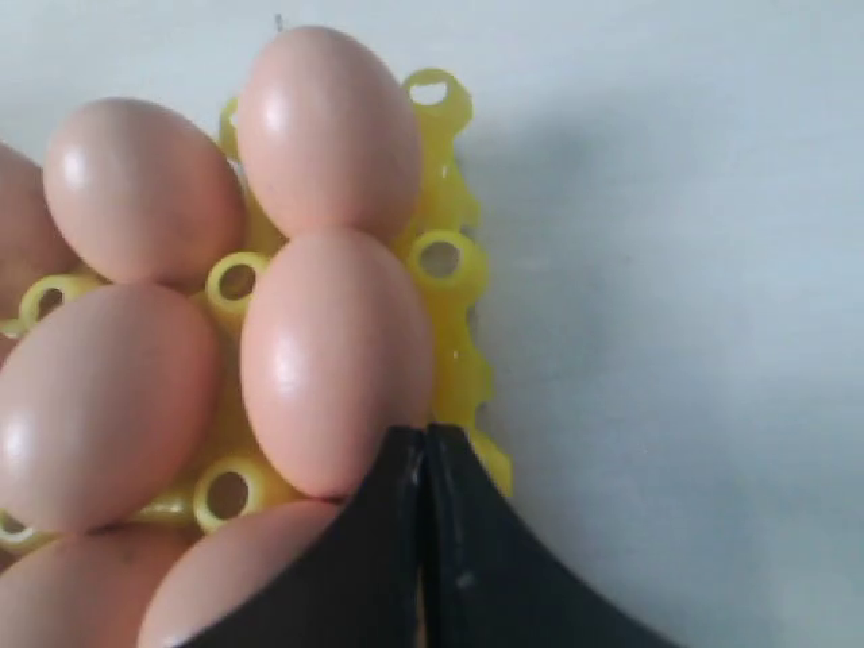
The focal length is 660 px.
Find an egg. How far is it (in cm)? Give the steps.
Pixel: (328, 134)
Edges: (325, 226), (334, 30)
Apparent span = sqrt((334 - 325)**2 + (226 - 30)**2) = 196 px
True span ~ 4.1 cm
Depth = focal length * true span / apparent span = 660 * 4.1 / 196 = 13.8 cm
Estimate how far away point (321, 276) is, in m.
0.126
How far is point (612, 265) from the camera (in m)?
0.192
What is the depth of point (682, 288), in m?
0.187
